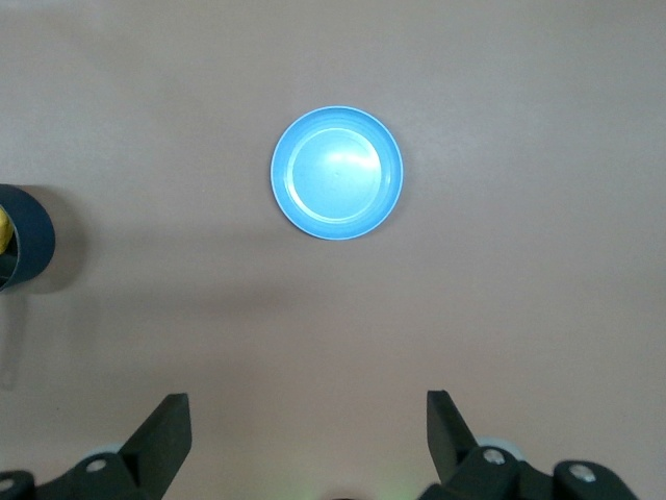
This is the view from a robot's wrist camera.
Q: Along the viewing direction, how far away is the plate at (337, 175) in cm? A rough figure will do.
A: 62
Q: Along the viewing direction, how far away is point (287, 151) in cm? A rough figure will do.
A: 60
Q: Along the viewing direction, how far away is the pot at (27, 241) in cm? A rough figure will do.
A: 57
